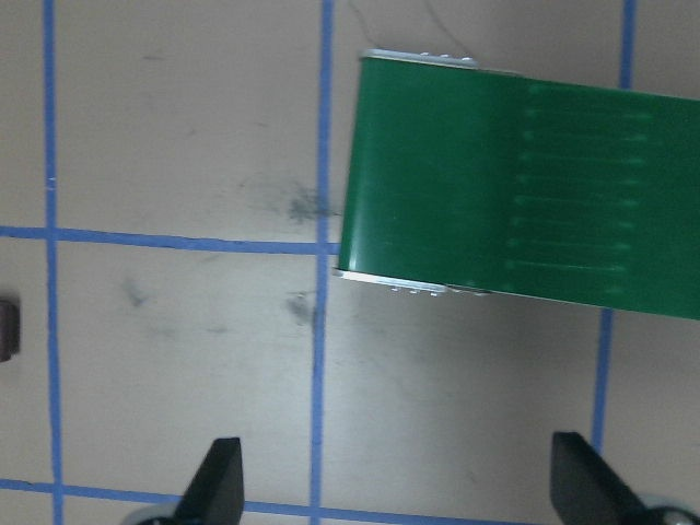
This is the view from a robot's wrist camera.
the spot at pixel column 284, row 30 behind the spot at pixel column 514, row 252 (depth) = 6 cm
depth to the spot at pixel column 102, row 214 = 45 cm
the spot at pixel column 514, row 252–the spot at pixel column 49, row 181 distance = 40 cm
